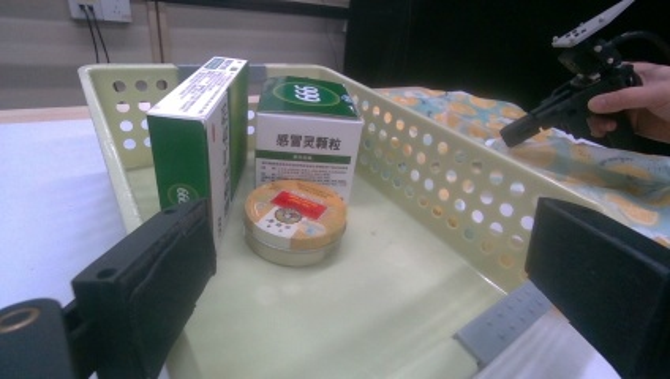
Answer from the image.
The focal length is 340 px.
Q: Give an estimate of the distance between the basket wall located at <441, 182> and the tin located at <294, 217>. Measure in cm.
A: Around 11.3 cm, point to point.
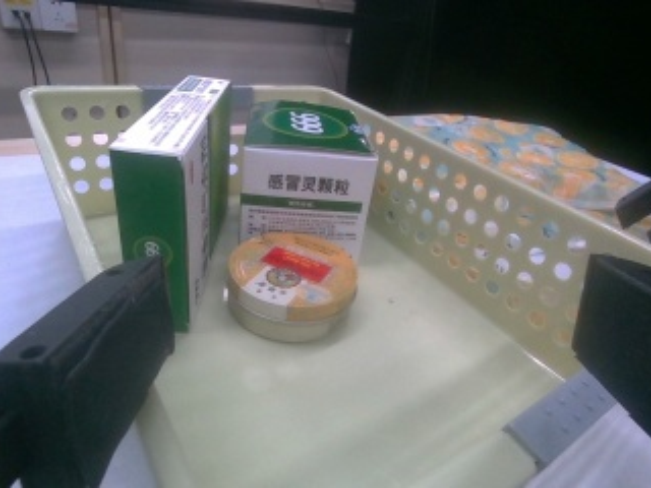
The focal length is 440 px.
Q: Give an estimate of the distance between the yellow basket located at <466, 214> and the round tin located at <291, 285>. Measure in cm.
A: Around 11.5 cm, point to point.
